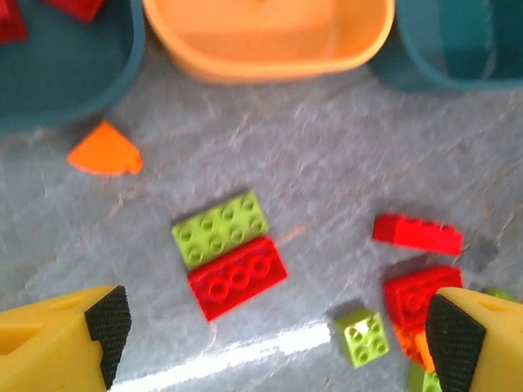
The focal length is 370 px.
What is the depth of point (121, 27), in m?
0.255
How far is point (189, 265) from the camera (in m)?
0.256
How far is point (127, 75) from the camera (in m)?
0.198
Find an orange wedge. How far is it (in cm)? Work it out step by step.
Position in the image: (104, 150)
Edge pixels: (85, 137), (121, 174)
Apparent span = √((121 - 85)² + (174 - 137)²) = 52 px
Actual span ≈ 3.0 cm
Distance from the camera = focal length · actual span / apparent span = 370 · 3.0 / 52 = 21.3 cm
